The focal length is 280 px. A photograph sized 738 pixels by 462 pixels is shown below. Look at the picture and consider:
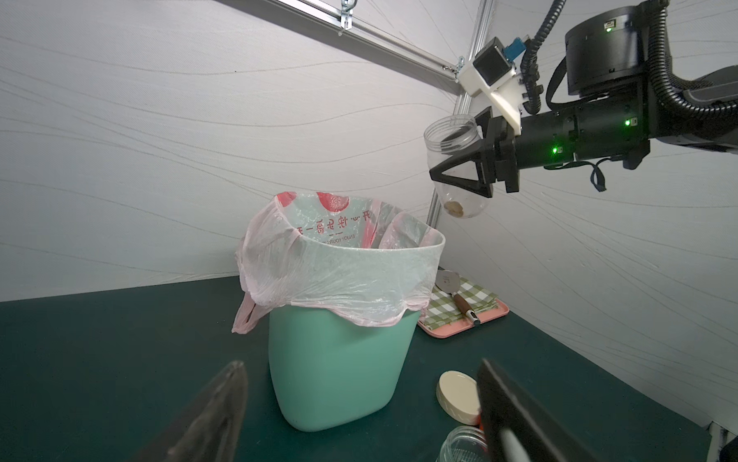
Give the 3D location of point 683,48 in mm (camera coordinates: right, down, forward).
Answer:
(606, -328, 539)

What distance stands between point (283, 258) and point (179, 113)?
394mm

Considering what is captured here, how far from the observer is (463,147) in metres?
0.315

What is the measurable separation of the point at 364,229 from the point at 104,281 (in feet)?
1.687

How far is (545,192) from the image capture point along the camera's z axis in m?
0.749

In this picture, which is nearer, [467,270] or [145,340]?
[145,340]

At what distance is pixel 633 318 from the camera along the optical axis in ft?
2.037

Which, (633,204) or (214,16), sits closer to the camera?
(214,16)

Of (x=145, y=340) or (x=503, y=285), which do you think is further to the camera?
(x=503, y=285)

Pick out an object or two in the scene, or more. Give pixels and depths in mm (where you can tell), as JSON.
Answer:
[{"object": "clear jar", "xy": [452, 133]}, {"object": "pink tray", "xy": [463, 326], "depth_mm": 643}]

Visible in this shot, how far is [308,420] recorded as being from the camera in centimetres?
35.4

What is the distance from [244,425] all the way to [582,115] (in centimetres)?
50.7

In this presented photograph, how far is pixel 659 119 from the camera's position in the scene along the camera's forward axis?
247 mm

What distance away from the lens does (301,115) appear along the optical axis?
61.7 cm

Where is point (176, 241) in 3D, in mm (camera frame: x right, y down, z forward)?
(-401, 20, 565)

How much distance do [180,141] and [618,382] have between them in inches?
38.57

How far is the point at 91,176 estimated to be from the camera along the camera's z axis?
1.468 feet

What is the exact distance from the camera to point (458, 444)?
1.132 ft
